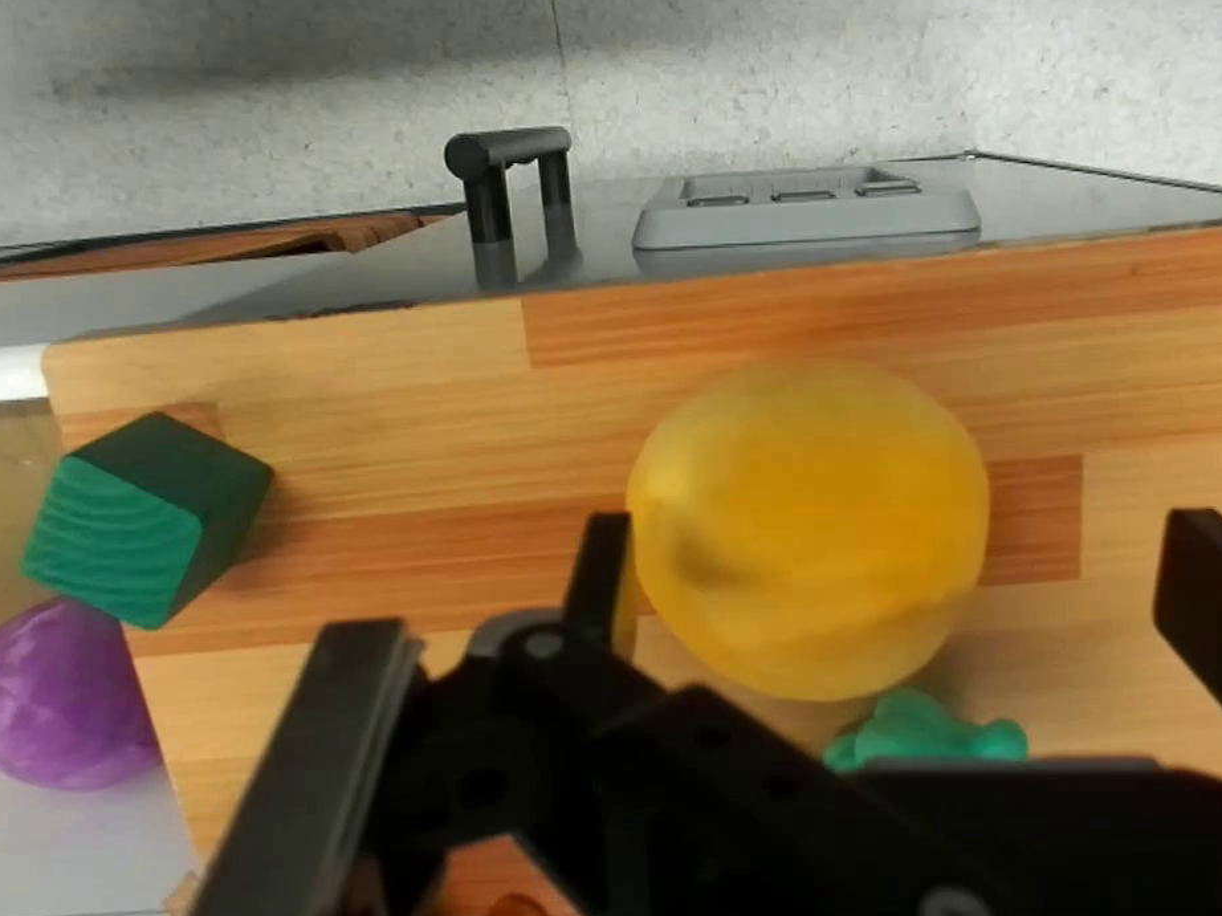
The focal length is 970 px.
Is the teal toy located at (154, 496) too wide to grasp if the fingers open to 19 mm?
Yes
To end up at the yellow toy located at (809, 483), should the teal toy located at (154, 496) be nudged left or right?
Right
